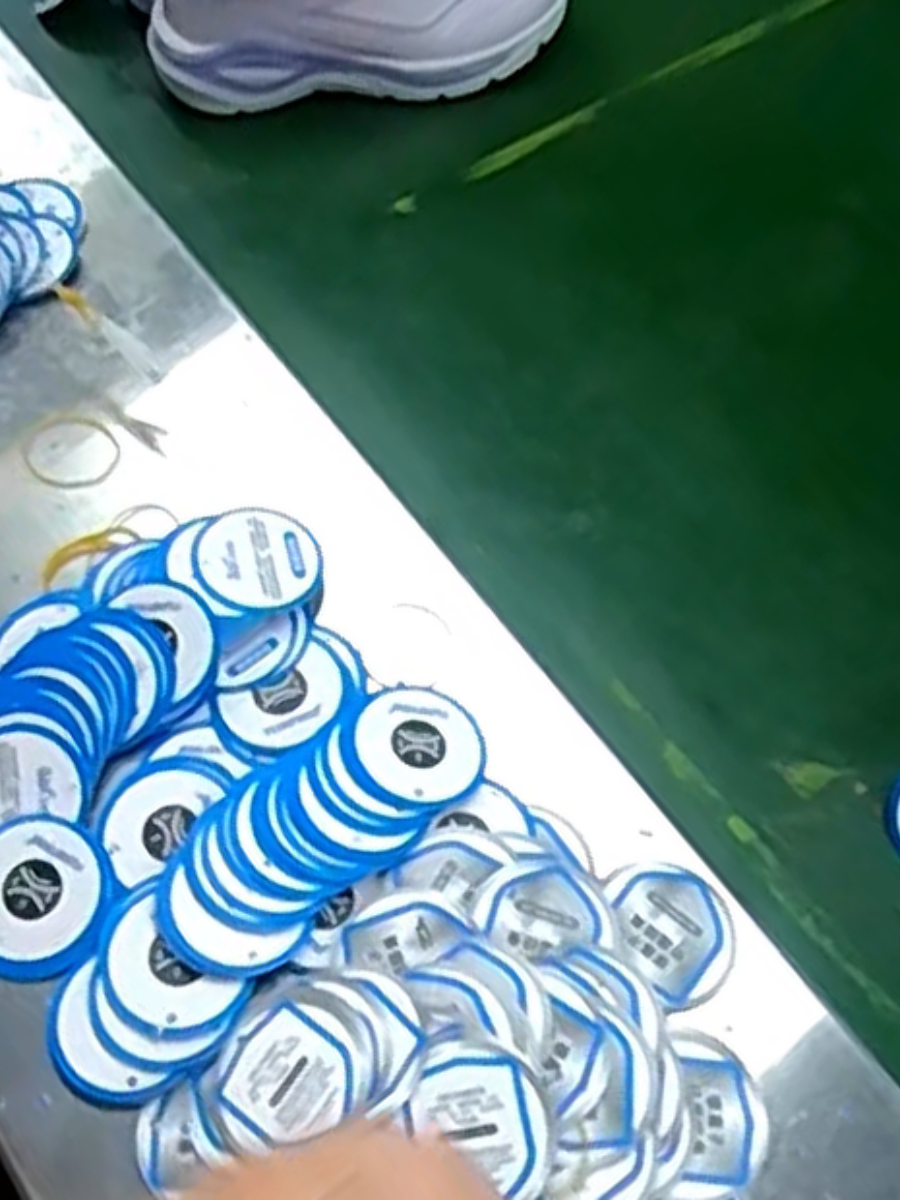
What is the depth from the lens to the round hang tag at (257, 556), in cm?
47.4
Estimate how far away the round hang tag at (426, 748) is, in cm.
44.1
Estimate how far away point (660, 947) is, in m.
0.411
